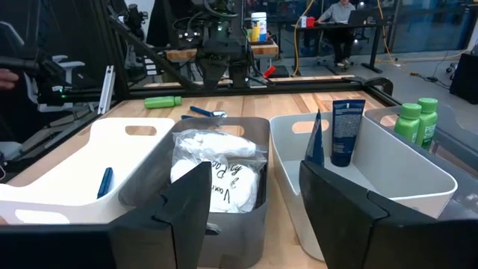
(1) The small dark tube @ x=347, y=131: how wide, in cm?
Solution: 3.7cm
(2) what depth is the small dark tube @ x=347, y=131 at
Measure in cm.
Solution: 35.2cm
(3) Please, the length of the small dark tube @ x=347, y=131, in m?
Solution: 0.102m
